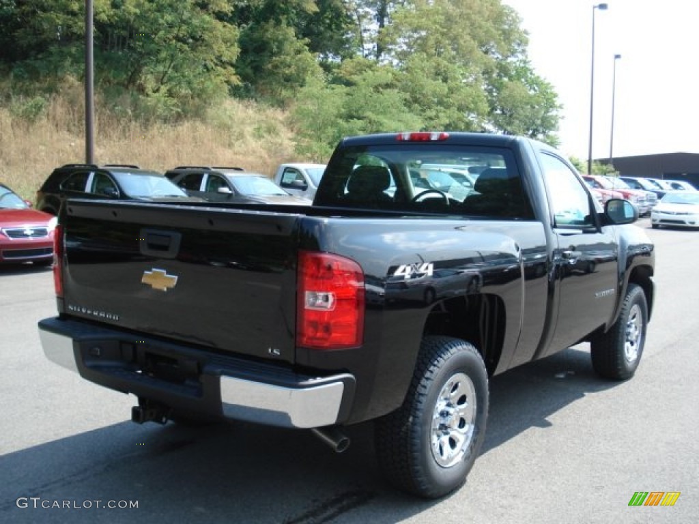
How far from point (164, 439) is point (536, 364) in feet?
12.0

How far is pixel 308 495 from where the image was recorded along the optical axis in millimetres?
3793

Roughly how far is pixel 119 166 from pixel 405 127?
14220mm

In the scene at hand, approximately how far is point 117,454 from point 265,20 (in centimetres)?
3644

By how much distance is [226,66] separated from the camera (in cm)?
3209

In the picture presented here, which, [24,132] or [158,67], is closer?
[24,132]

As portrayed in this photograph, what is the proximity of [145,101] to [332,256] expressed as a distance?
90.5 ft

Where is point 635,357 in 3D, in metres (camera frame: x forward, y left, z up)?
(6.29, -2.48, -0.83)

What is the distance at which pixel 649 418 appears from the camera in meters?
5.20

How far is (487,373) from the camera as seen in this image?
443 cm

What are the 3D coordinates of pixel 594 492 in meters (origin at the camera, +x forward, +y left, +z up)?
(3.91, -1.33, -1.24)

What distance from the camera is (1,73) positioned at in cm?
2788

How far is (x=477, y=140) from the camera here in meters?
4.95

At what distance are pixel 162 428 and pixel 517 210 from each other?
2.74 metres

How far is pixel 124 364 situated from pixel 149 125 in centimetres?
2587

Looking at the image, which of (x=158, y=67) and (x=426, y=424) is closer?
(x=426, y=424)

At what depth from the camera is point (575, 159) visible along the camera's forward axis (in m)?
52.5

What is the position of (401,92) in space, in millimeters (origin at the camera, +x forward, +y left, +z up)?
(31109, -2215, 7292)

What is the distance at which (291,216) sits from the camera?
3146mm

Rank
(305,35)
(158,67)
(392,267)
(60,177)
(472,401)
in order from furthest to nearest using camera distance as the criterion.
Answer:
(305,35)
(158,67)
(60,177)
(472,401)
(392,267)

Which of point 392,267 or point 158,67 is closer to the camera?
point 392,267

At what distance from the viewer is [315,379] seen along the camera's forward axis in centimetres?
308

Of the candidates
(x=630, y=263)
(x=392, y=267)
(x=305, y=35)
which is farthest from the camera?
(x=305, y=35)
